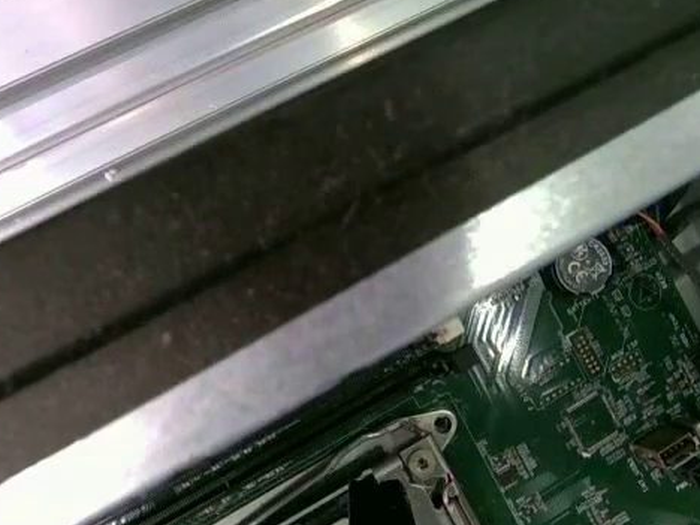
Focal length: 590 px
Give the 3D distance separating the point at (x=36, y=136) and the point at (x=29, y=99).

0.5 inches.

Compute the norm of the vector from the point at (x=560, y=376) to the point at (x=136, y=75).
Options: 7.1 inches | 11.9 inches | 4.2 inches

7.1 inches

Tell me how far it is between the point at (x=326, y=45) and the point at (x=685, y=332).
Options: 6.5 inches | 4.0 inches | 1.6 inches | 2.5 inches

6.5 inches

Depth of the point at (x=685, y=332) from the viewer?
Options: 8.1 inches | 12.9 inches

8.1 inches

Is the point at (x=326, y=45) at less than 3.7 inches from the camera?
Options: Yes | No

No

